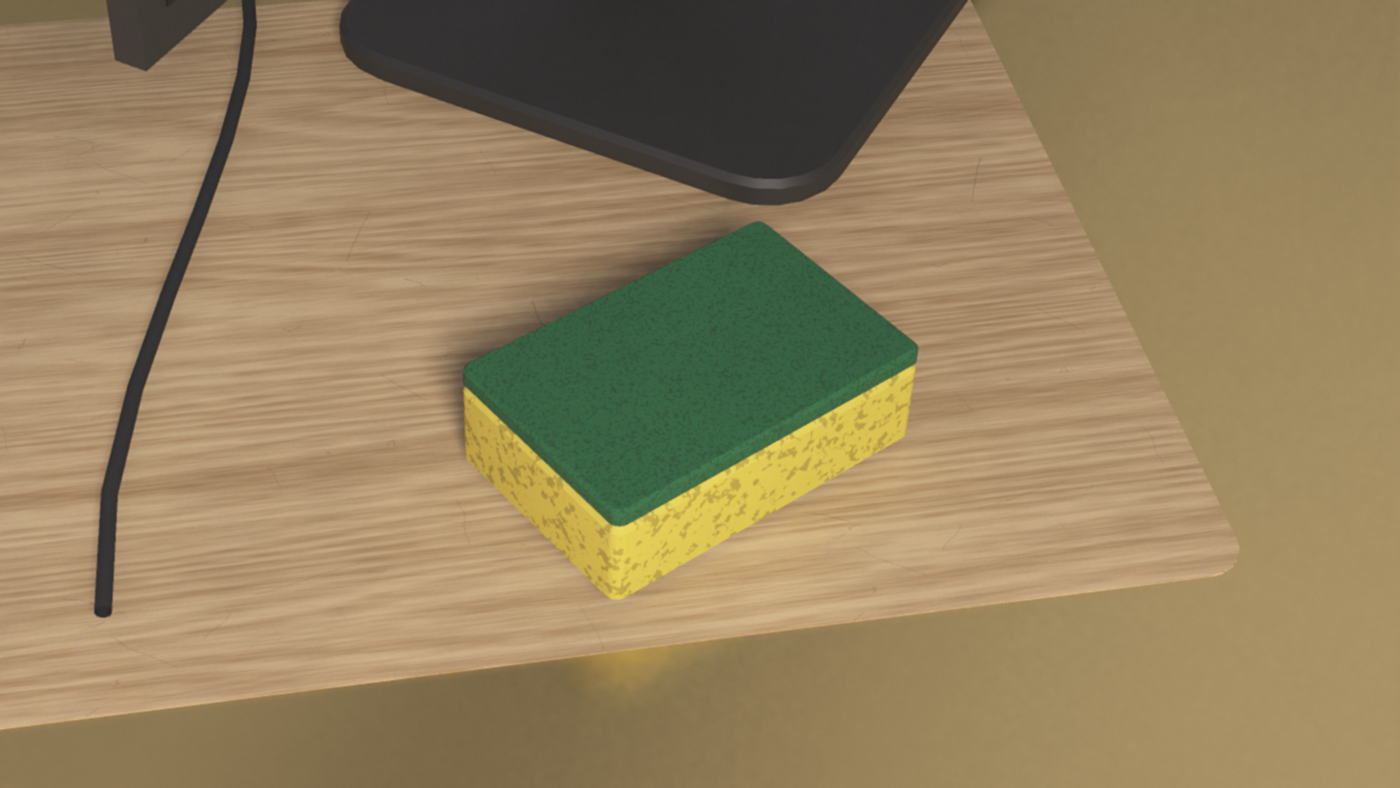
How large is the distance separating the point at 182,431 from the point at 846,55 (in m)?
0.25

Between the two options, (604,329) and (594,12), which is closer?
(604,329)

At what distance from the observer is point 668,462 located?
22.88 inches

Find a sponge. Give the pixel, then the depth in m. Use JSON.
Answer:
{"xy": [686, 406], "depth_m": 0.596}

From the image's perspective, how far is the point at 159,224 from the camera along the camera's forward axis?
2.255 ft

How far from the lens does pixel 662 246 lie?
2.268 ft

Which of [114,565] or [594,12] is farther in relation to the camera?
[594,12]

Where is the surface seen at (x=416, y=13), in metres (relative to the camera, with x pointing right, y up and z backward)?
(-0.089, 0.120, -0.752)

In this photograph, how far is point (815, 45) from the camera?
2.460ft

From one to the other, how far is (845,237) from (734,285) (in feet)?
0.26

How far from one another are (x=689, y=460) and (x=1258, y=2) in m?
0.32

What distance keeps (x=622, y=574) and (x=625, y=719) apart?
1.48 inches

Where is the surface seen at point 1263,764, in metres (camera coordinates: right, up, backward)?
(0.133, -0.088, -0.566)

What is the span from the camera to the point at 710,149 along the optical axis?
709 mm

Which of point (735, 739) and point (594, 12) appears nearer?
point (735, 739)

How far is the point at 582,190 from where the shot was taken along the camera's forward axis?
0.71 meters

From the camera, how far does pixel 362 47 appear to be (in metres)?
0.74

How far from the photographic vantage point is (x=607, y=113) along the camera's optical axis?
71.9 cm
